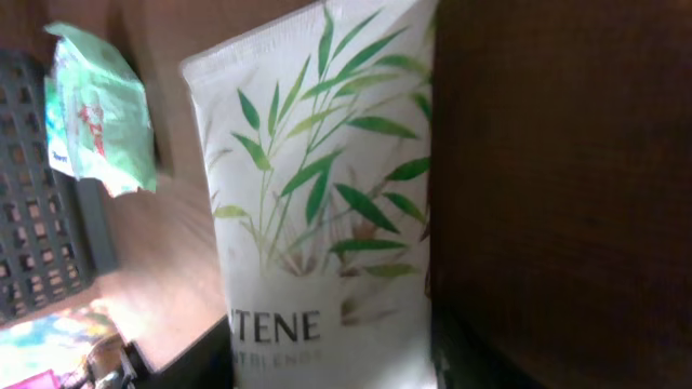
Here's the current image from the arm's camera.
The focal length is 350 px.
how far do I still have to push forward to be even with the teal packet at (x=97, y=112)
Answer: 167 millimeters
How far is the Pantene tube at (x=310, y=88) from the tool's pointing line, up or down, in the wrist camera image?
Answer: up by 60 millimeters
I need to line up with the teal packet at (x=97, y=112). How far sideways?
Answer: left by 169 millimeters
